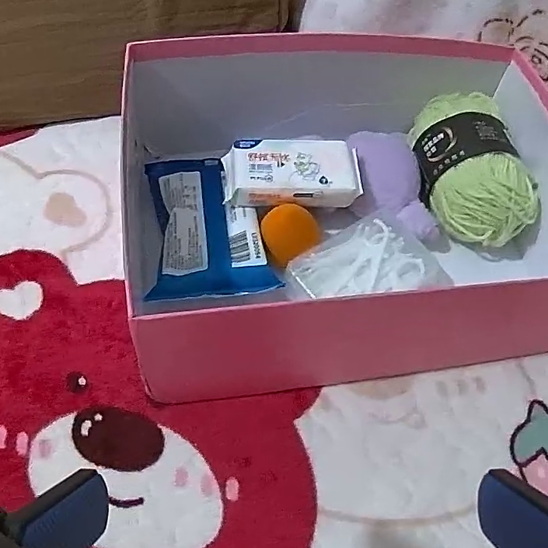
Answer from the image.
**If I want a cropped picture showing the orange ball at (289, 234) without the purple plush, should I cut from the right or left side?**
right

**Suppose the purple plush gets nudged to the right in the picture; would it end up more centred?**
no

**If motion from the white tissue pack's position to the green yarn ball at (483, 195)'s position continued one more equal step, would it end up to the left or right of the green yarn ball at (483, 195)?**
right

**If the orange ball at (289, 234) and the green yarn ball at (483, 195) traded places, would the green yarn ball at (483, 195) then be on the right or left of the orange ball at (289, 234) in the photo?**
left

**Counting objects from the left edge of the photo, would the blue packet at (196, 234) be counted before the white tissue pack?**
yes

